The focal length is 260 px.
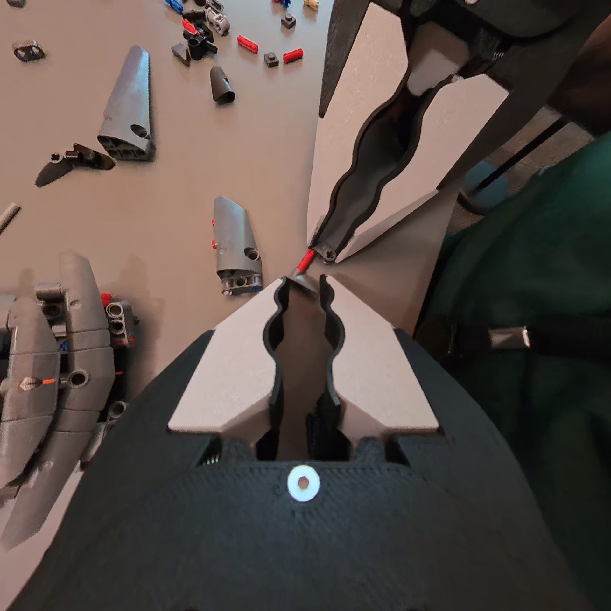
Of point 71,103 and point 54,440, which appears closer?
point 54,440

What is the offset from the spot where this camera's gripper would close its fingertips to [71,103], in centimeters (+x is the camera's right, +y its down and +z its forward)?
(-14.7, -11.1, 0.9)

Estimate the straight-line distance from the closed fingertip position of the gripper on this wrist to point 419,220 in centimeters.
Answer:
9.3

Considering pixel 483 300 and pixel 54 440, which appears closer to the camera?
pixel 54 440

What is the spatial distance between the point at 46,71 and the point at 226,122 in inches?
4.50

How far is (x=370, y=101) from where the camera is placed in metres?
0.112

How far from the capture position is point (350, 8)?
10.1cm

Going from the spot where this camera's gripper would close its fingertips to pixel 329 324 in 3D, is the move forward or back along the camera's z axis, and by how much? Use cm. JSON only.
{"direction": "back", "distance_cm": 4.7}

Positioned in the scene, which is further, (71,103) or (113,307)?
(71,103)

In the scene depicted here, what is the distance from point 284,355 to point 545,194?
16.0 centimetres

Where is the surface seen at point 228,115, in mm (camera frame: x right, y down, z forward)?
(-53, -129, 174)

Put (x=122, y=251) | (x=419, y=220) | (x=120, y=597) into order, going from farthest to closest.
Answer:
(x=419, y=220) → (x=122, y=251) → (x=120, y=597)

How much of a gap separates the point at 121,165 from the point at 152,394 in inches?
6.22

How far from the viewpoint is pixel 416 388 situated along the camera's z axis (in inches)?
2.84

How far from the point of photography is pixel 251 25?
0.190 metres

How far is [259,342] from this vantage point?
8.8 centimetres

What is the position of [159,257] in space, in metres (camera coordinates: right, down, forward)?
(-0.086, -0.028, 0.151)

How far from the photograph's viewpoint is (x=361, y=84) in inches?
4.35

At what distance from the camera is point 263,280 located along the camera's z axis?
0.512 ft

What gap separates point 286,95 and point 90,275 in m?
0.172

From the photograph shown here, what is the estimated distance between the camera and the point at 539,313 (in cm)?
10.5

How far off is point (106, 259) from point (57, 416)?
84 millimetres

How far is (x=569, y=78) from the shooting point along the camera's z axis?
0.164 metres

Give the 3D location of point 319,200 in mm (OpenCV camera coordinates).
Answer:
(7, -56, 137)

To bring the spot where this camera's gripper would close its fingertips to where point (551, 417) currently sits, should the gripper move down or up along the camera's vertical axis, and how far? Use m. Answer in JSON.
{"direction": "down", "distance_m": 0.058}

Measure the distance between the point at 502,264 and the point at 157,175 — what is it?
0.202 metres

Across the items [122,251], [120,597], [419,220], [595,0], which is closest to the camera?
[120,597]
